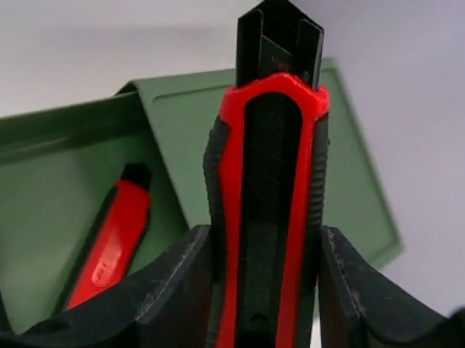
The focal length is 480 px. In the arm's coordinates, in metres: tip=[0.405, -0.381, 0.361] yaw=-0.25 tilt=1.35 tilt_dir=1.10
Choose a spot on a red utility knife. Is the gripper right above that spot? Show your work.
Red utility knife: at (265, 156)
Spot straight below the gripper: (41, 296)
Offset right in the picture: about -0.022 m (as if seen from straight overhead; perspective puts the point's pixel right of the landing spot)
Offset up in the picture: about 0.012 m
Picture right, in the arm's axes = (cos(yaw), sin(yaw)) = (cos(-0.25), sin(-0.25)) = (0.969, -0.247)
Picture up, in the arm's axes = (-sin(yaw), cos(yaw)) = (0.247, 0.969)
Move = offset right * picture right + offset up * picture up = -0.022 * (0.969, -0.247) + 0.012 * (0.247, 0.969) = (-0.018, 0.017) m
Goal = tip + move = (0.405, -0.381) + (-0.018, 0.017) = (0.387, -0.364) m
Distance to move = sqrt((-0.018)^2 + 0.017^2) = 0.025 m
Lined up (within 0.02 m)? 0.025 >= 0.02, so no
